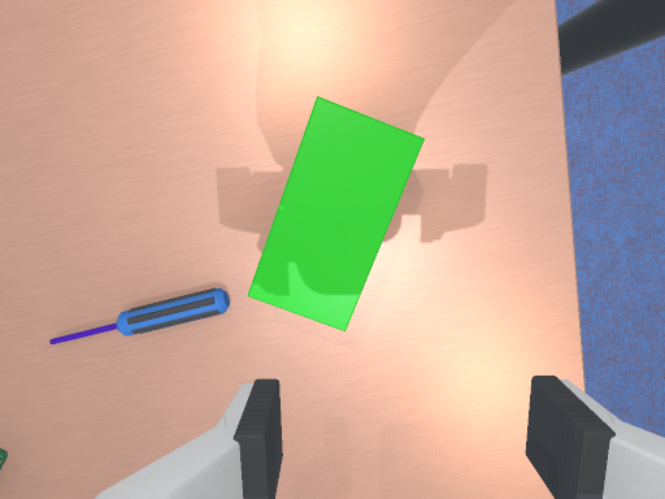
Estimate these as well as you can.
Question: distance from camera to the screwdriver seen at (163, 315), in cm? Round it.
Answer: Depth: 26 cm.

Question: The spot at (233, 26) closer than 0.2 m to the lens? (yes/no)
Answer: no

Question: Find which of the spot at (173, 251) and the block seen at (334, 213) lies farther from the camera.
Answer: The farther one is the spot at (173, 251).

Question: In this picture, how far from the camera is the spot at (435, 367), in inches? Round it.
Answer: It's about 11 in away.

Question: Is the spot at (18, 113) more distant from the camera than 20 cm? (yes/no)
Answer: yes

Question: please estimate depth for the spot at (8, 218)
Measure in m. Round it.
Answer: Around 0.27 m.

